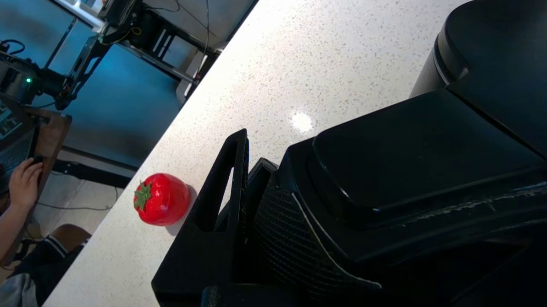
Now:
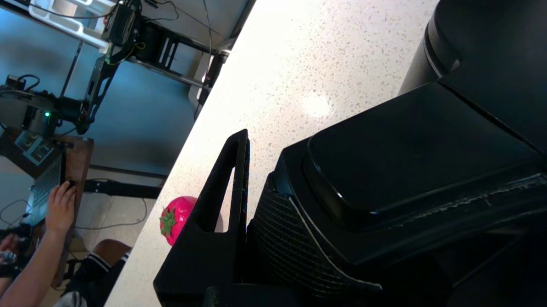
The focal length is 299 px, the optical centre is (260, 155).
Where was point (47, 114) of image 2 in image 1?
[28, 80]
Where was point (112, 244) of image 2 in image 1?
[73, 229]
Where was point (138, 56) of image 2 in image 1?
[132, 41]
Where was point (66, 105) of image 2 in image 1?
[49, 77]
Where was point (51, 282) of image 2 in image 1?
[0, 260]
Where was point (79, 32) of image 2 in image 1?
[75, 7]
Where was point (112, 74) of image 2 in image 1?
[103, 54]
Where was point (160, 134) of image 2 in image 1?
[141, 125]
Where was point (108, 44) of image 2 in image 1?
[104, 23]
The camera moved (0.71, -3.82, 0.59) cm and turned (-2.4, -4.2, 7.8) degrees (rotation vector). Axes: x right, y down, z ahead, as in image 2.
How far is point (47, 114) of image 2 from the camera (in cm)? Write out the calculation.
In image 1: (28, 80)
Lens distortion: small
Corrected for the turn = (28, 80) rotated by (2.4, 4.2, -7.8) degrees = (51, 100)
Parallax in y = 100 - 114 = -14 px
Pixels from centre = 100 - 155 = -55 px
Depth = (focal length * move down - pixels from centre * move ahead) / parallax = (299 * (-3.82) - (-55) * 0.59) / (-14) = (-1142.18 - (-32.45)) / (-14) = -1109.73 / (-14) = 79.3 cm
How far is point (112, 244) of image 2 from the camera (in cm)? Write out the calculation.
In image 1: (73, 229)
Lens distortion: small
Corrected for the turn = (73, 229) rotated by (2.4, 4.2, -7.8) degrees = (114, 235)
Parallax in y = 235 - 244 = -9 px, too small to triangulate
Depth ~ 146.0 cm
